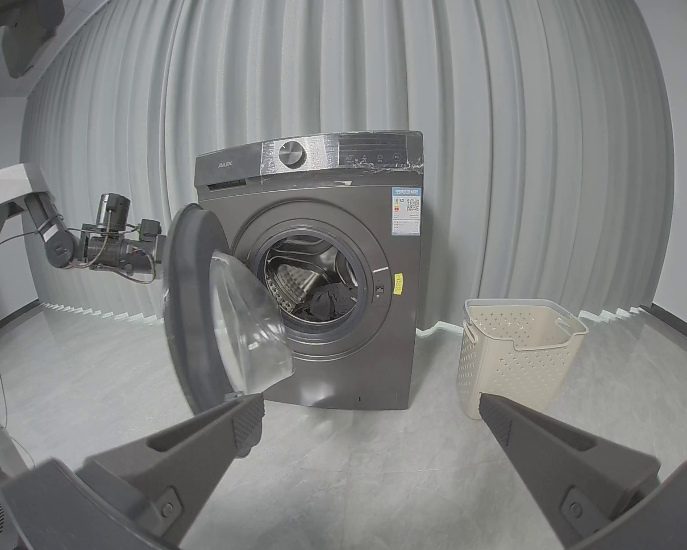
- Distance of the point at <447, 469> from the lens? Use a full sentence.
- The point at <447, 469> has a depth from the camera of 48.5 cm.
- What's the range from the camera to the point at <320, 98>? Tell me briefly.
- The point at <320, 98> sits 92.6 cm from the camera.
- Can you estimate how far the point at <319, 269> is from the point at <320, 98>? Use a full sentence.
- The segment joining the point at <320, 98> and the point at <319, 269> has a length of 79.8 cm.
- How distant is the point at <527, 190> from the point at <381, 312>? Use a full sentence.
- The distance of the point at <381, 312> from the point at <527, 190> is about 101.5 cm.
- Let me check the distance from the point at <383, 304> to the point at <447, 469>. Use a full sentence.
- A string stretched from the point at <383, 304> to the point at <447, 469> would measure 51.5 cm.
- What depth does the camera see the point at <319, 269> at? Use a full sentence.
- The point at <319, 269> has a depth from the camera of 88.4 cm.
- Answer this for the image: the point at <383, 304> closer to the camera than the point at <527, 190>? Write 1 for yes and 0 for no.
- 1
